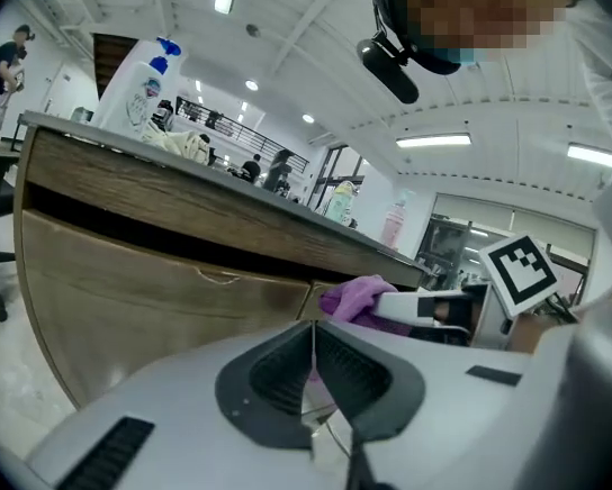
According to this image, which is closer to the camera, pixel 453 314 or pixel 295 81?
pixel 453 314

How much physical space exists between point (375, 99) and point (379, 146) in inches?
52.40

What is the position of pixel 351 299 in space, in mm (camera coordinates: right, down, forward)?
(48, 59, 174)

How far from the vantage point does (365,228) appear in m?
4.558

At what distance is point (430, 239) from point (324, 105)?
3.624 metres

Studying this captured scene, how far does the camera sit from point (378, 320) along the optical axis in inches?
6.95

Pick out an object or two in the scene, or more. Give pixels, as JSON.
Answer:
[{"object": "white spray bottle", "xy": [142, 87]}, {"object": "brown cabinet doors", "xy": [149, 300]}]

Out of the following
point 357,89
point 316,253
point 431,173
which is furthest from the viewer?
point 431,173

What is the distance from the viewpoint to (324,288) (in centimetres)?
25.2

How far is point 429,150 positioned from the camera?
8.235ft

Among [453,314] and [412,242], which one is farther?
[412,242]

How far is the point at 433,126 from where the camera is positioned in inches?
73.53

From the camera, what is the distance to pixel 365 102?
2.115m

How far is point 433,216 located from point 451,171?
1.090 m

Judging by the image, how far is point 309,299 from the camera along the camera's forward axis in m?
0.244

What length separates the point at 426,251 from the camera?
339.0 cm

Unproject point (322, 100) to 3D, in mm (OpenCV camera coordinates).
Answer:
(288, -2606, 2475)

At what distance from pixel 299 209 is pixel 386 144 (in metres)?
3.861
